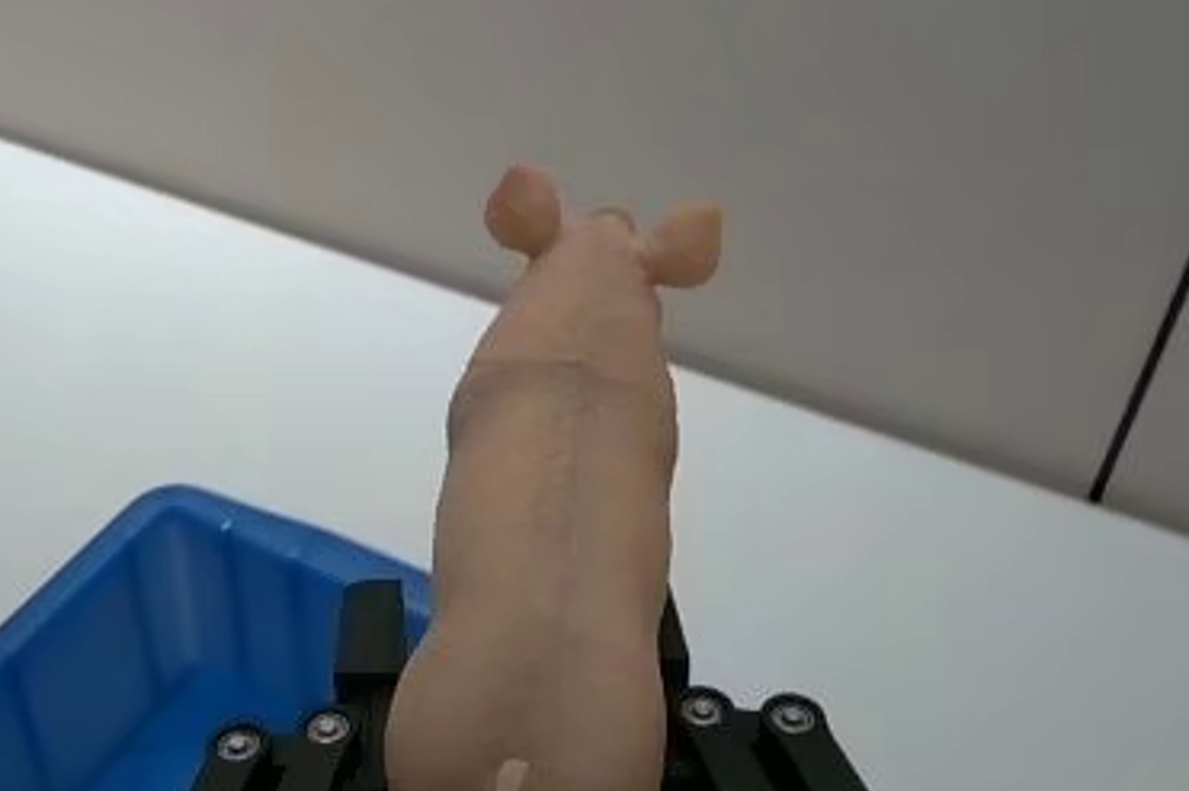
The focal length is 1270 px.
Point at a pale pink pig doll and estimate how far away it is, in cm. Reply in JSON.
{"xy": [527, 718], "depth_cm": 13.0}
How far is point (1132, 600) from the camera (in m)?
0.436
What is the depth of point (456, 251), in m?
0.577
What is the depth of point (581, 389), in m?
0.152
